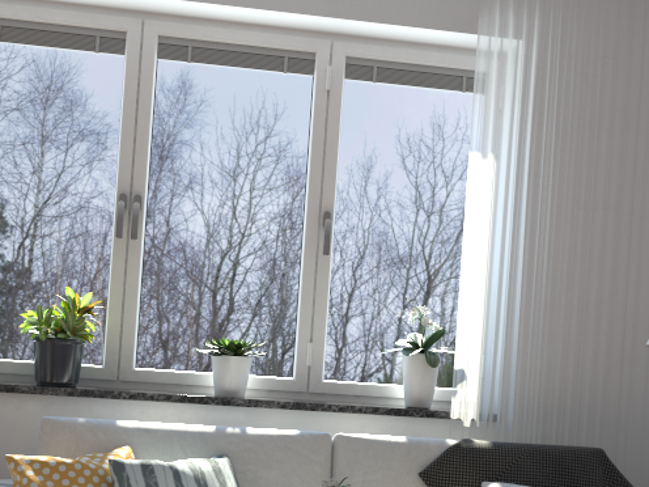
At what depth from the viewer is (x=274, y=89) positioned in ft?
16.0

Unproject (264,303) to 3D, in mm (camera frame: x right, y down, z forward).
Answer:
(-243, 246, 4793)

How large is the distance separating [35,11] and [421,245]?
1.80 m

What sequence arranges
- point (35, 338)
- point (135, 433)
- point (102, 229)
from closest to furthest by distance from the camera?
point (135, 433)
point (35, 338)
point (102, 229)

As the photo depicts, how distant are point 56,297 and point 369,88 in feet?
5.04

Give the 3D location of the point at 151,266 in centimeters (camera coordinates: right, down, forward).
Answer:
(-70, 10, 476)

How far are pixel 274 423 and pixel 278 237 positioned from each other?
2.59ft

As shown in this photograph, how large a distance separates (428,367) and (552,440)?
577mm

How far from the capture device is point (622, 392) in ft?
15.1

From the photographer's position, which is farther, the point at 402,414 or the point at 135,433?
the point at 402,414

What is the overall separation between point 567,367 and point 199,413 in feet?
4.81

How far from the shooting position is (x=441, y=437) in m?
4.56

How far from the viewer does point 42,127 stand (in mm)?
4764

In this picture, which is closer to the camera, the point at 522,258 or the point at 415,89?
the point at 522,258

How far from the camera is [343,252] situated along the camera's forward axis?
4843 mm

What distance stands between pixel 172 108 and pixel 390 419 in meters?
1.54

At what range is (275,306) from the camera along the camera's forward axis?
4794mm

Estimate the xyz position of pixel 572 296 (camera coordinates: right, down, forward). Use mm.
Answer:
(995, 211, 4604)

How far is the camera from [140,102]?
477cm

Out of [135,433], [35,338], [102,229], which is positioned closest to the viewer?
[135,433]

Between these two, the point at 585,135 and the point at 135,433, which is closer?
the point at 135,433

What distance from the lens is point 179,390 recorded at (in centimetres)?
470

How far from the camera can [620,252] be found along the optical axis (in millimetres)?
4637
